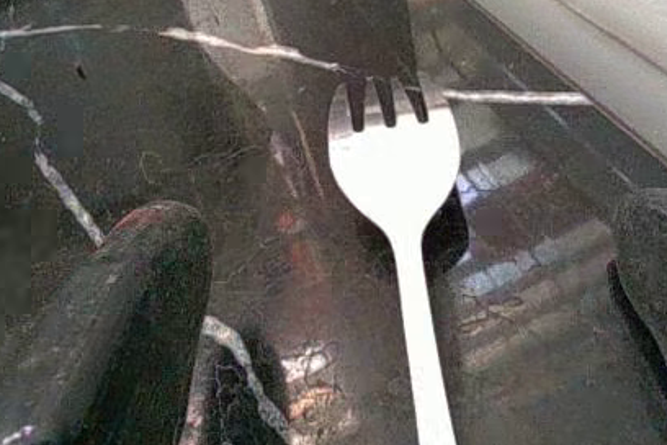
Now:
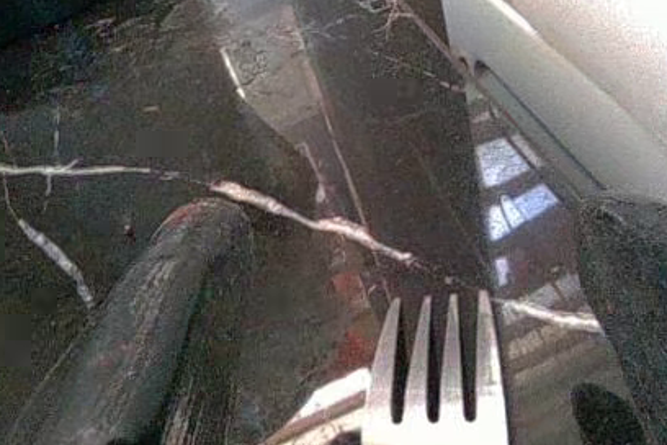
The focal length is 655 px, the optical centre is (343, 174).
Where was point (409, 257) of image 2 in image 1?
[335, 66]
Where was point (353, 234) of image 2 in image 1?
[288, 55]
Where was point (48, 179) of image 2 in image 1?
[2, 40]
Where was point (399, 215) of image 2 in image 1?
[329, 40]
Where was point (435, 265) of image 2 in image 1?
[359, 71]
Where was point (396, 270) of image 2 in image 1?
[323, 75]
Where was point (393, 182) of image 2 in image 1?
[325, 19]
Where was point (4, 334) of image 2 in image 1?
out of view
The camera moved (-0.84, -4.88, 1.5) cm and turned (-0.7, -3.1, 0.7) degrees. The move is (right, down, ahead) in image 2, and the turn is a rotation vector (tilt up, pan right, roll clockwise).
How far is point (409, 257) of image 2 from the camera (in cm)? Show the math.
Same point in image 1: (335, 66)
Lens distortion: small
Without the rotation = (335, 66) rotated by (0.7, 3.1, -0.7) degrees = (369, 58)
Disparity in y = 58 - 257 = -199 px
Pixels from centre = 58 - 174 = -116 px
Depth = (focal length * move down - pixels from centre * move ahead) / disparity = (655 * (-4.88) - (-116) * 1.5) / (-199) = (-3196.4 - (-174)) / (-199) = -3022.4 / (-199) = 15.2 cm
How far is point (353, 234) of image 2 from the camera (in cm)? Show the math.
Same point in image 1: (288, 55)
Lens distortion: small
Without the rotation = (288, 55) rotated by (0.7, 3.1, -0.7) degrees = (322, 48)
Disparity in y = 48 - 234 = -186 px
Pixels from centre = 48 - 174 = -126 px
Depth = (focal length * move down - pixels from centre * move ahead) / disparity = (655 * (-4.88) - (-126) * 1.5) / (-186) = (-3196.4 - (-189)) / (-186) = -3007.4 / (-186) = 16.2 cm
